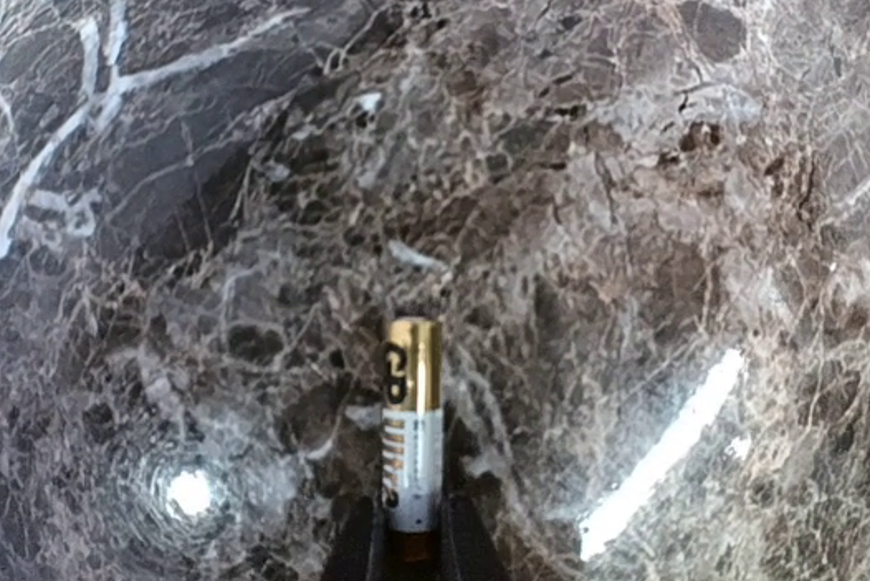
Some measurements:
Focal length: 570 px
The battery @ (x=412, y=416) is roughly 1.0 cm across.
